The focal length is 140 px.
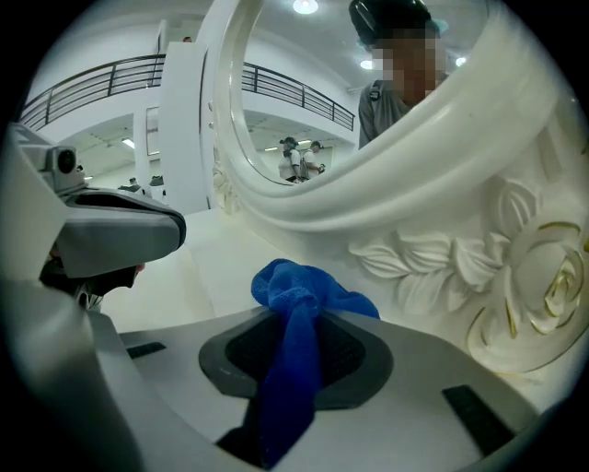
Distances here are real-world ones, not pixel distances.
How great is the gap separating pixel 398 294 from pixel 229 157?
1.043ft

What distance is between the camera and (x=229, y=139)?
22.3 centimetres

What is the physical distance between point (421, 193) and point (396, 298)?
3.61 inches

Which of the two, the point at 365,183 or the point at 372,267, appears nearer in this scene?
the point at 365,183

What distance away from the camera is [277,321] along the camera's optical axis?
0.288ft

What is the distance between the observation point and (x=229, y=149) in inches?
8.83

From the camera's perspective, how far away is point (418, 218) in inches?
2.66

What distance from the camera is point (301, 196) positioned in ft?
0.447

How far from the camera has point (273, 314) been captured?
86mm

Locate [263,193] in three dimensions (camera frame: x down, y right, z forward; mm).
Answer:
(-60, -47, 185)

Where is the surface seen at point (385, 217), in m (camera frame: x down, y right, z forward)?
(-0.013, 0.058, 0.083)

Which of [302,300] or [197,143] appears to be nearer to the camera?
[302,300]

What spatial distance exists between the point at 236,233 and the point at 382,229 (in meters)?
0.253

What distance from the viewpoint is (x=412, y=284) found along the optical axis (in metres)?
0.090

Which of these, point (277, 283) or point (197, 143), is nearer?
point (277, 283)

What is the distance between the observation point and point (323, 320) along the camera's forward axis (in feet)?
0.271

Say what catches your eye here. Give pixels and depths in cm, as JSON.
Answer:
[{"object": "cloth", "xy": [299, 303], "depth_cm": 8.9}]

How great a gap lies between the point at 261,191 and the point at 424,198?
0.591 feet
